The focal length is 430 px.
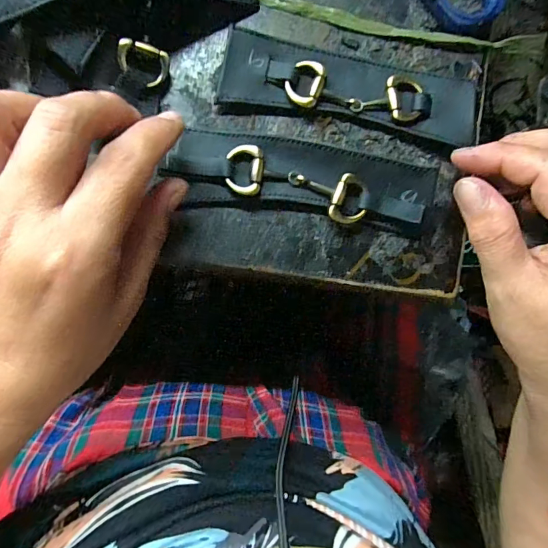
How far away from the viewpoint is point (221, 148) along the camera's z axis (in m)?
0.218

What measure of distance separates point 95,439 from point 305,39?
291 mm

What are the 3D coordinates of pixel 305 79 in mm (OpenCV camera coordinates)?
(16, -101, 222)

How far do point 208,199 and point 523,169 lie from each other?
0.145 metres

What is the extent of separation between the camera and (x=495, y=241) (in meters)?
0.190

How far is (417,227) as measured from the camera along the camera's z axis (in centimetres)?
23.3

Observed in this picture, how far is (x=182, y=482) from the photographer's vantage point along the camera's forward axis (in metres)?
0.243

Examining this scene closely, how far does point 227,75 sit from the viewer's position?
21.7 centimetres

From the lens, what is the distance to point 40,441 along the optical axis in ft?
1.050

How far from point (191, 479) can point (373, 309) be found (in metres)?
0.280

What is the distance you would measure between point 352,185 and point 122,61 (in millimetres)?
126

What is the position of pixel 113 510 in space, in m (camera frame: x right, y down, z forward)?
(-0.090, 0.132, 0.239)

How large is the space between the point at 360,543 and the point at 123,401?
19.2 centimetres

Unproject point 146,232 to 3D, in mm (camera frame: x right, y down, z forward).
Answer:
(-55, -18, 183)

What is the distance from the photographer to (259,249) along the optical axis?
0.223 metres

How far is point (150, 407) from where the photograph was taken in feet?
1.028

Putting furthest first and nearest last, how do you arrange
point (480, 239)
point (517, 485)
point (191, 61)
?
1. point (517, 485)
2. point (191, 61)
3. point (480, 239)

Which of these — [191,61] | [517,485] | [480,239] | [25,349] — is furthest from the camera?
[517,485]

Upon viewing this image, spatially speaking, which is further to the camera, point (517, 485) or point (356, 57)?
point (517, 485)

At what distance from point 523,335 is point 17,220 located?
0.214m

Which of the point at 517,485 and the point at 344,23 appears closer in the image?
the point at 344,23

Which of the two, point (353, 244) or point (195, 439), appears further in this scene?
point (195, 439)

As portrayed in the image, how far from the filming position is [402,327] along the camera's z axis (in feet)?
1.517
